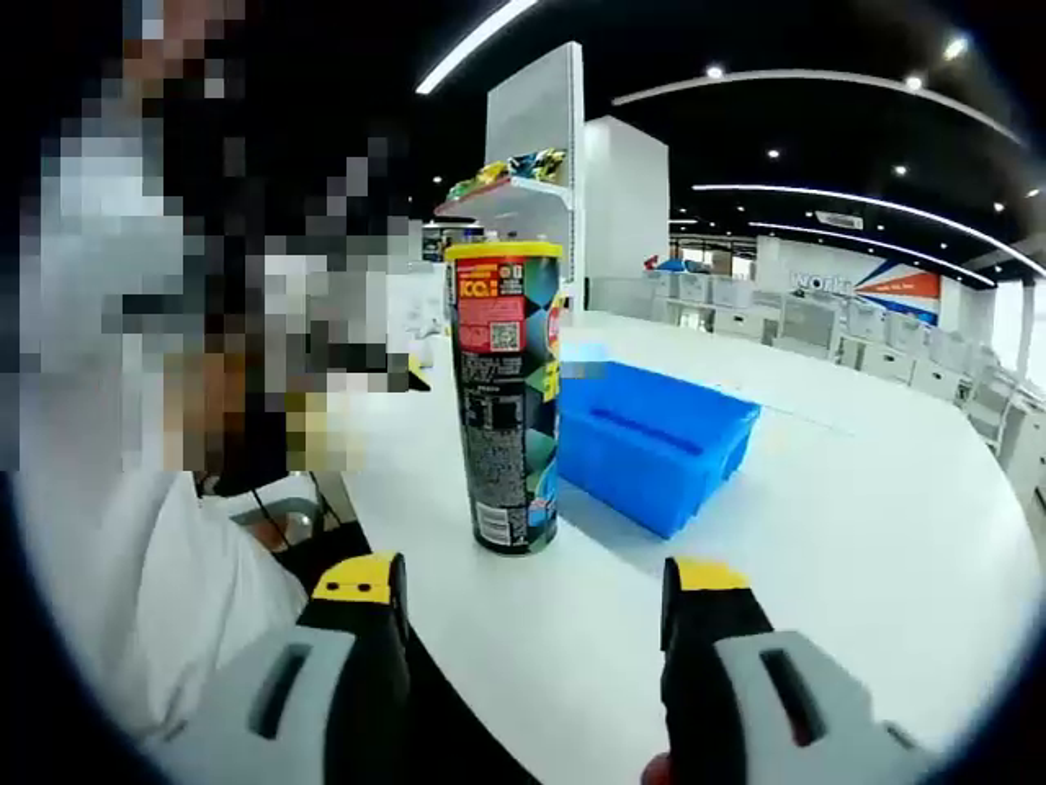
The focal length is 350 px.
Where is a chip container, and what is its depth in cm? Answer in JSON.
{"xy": [507, 398], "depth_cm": 18.8}
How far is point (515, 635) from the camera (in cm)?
16.9
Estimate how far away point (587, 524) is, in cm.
26.8
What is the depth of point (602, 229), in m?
2.71
